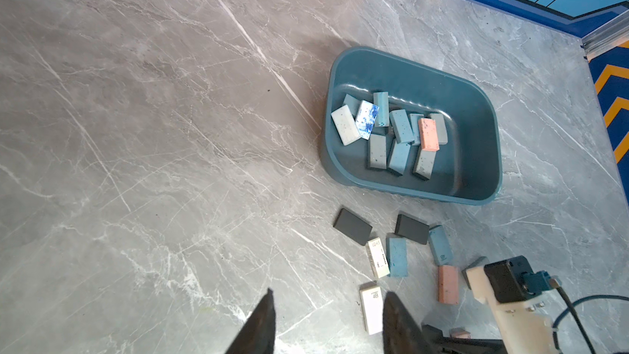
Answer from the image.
To move the dark teal storage box at (426, 90) closer to the middle of the picture, which way would it have to go, left or right? Answer: left
Which is safer from a crop that removes the bottom part of the photo, the pink eraser at (426, 123) or the black eraser at (350, 224)? Answer: the pink eraser
